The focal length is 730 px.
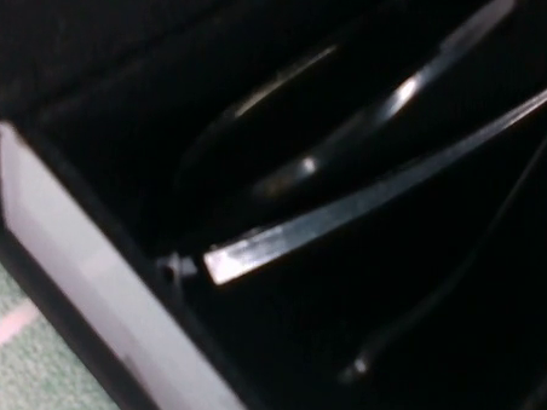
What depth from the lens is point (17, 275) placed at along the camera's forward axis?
0.099 m

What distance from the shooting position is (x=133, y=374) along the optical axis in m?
0.096

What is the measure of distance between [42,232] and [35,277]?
1.2cm

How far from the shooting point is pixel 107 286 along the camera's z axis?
8.2 centimetres

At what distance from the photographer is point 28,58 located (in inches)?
3.15

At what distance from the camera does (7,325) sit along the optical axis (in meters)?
0.102

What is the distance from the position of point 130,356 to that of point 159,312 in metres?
0.021

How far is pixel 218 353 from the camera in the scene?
7.1cm

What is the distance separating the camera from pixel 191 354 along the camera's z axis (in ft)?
0.240

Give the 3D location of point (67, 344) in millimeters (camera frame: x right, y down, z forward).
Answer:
(-27, 18, 98)

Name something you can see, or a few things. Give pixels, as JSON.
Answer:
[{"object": "glasses", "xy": [408, 145]}]

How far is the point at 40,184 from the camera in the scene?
7.9 centimetres

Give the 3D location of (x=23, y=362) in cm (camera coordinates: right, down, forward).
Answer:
(-3.4, 2.1, 10.1)
